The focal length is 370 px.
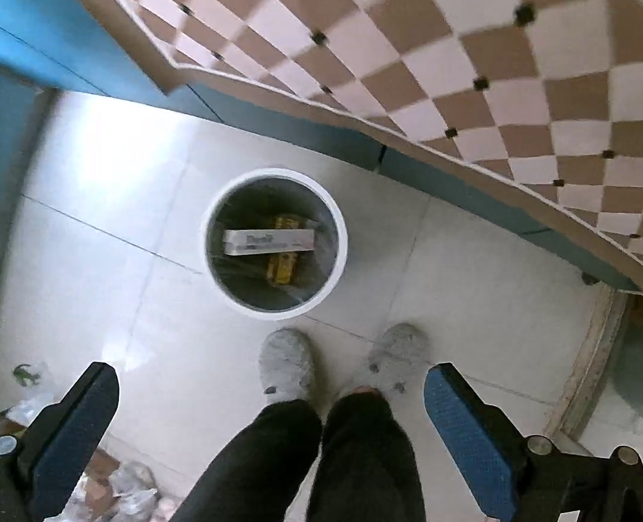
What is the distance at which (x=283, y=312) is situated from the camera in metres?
0.61

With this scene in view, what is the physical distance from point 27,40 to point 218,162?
53.8 centimetres

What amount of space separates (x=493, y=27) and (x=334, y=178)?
0.68m

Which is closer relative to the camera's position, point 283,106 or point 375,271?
point 283,106

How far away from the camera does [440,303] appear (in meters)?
0.83

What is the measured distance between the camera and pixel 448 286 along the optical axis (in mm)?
827

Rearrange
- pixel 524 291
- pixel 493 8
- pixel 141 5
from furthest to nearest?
1. pixel 524 291
2. pixel 141 5
3. pixel 493 8

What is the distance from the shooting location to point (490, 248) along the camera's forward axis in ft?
2.69

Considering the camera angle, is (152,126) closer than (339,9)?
No

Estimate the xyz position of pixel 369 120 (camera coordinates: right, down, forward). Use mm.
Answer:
(49, -135, 340)

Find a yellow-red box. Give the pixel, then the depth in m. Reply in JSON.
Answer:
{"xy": [284, 266], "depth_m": 0.753}

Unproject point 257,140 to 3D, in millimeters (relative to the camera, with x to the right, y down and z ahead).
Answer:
(-148, -289, 845)

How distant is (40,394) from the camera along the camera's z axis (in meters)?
0.91

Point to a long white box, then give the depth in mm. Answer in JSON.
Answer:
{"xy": [269, 240], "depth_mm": 688}

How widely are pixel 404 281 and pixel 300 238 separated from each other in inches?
10.45

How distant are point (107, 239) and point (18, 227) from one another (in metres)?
0.40

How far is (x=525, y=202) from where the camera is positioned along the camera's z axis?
0.37 metres

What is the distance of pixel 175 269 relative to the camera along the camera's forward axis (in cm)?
86.5

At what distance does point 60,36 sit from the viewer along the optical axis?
1.215ft
